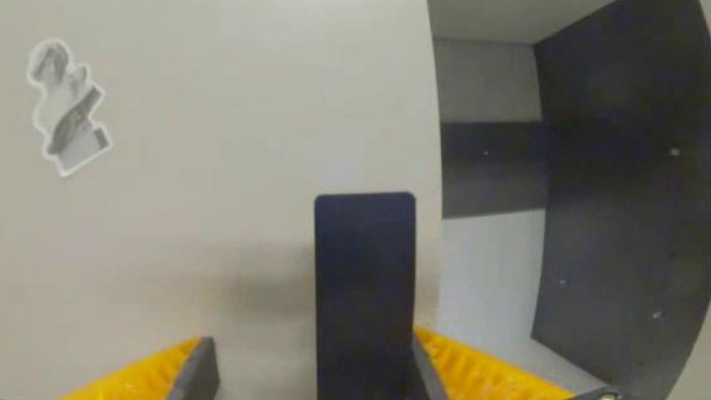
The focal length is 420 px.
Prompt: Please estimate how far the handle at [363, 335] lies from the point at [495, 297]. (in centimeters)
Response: About 42.9 cm.

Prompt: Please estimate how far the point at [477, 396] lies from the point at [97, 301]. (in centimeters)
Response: About 14.9 cm.

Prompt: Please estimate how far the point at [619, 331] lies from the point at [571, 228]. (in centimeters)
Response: About 15.2 cm.

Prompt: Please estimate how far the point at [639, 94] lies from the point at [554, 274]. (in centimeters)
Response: About 26.8 cm.

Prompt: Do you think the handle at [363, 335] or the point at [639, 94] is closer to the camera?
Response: The handle at [363, 335].

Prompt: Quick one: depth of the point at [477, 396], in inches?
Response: About 3.9 in.

